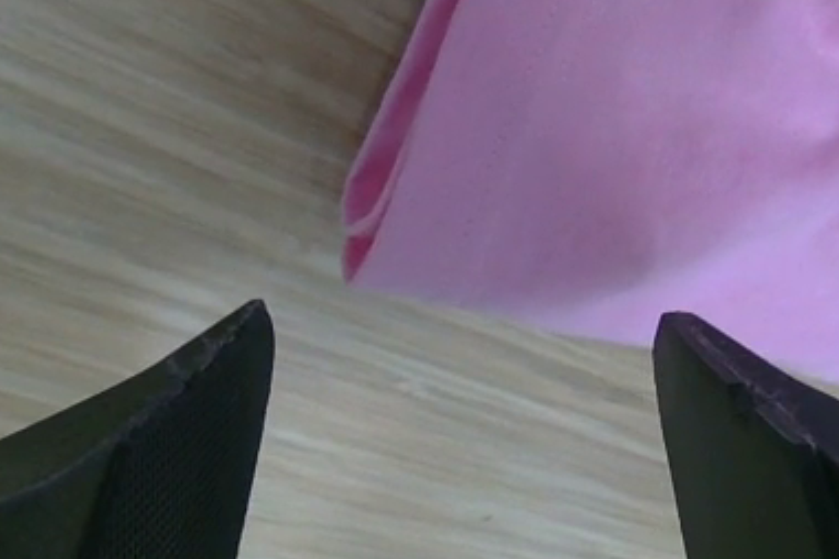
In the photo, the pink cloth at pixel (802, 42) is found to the right of the gripper.
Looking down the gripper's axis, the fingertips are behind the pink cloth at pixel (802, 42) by 4.6 cm.
